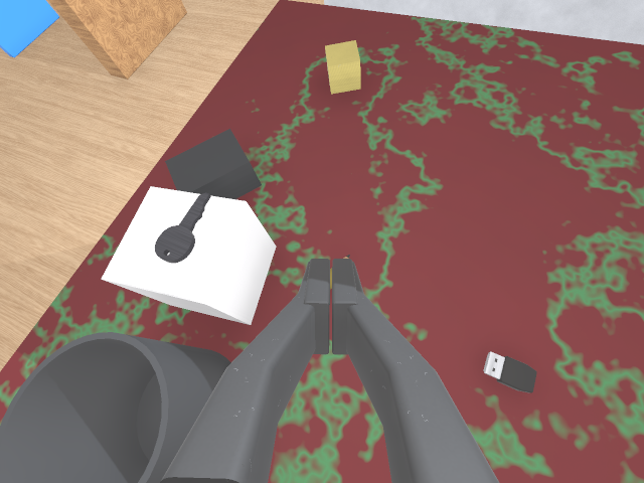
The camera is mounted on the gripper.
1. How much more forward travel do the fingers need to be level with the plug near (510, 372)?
1.8 centimetres more.
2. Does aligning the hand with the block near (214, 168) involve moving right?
no
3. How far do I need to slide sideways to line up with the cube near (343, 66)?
Roughly 1.0 centimetres to the right.
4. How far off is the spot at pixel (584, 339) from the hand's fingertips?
About 18.1 centimetres from the spot at pixel (584, 339).
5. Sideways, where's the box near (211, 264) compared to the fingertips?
About 6.8 centimetres to the left, I think.
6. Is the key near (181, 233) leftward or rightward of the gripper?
Left!
